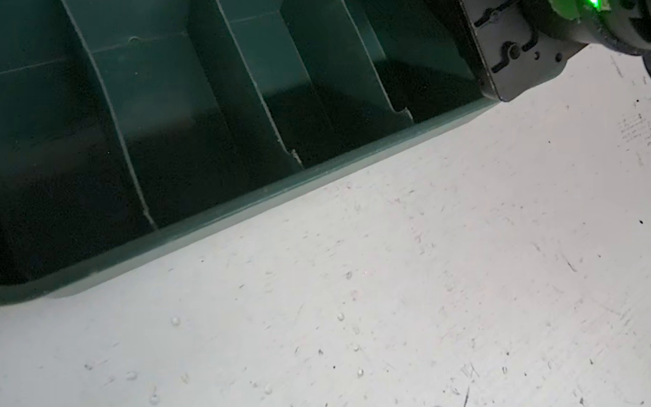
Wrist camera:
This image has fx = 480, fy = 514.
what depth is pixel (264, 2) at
28.2 cm from the camera.
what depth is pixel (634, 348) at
32.8 cm from the camera.
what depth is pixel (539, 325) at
30.9 cm from the camera.
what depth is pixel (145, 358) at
23.9 cm from the camera.
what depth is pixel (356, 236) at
28.5 cm from the camera.
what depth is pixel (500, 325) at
30.1 cm from the camera.
